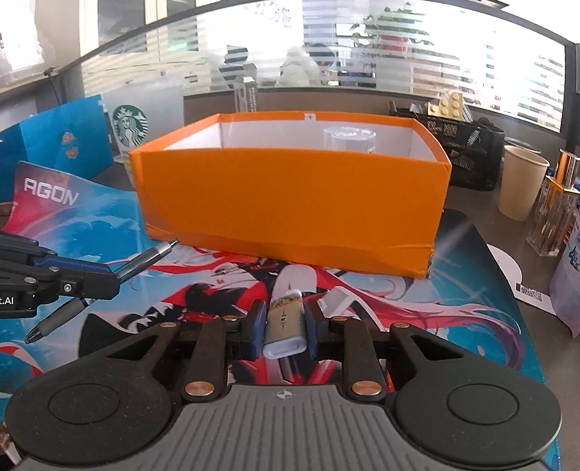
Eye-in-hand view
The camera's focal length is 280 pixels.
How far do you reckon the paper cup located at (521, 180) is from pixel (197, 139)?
18 inches.

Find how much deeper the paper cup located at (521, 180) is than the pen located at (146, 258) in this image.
4 inches.

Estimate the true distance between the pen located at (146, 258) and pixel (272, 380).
5 inches.

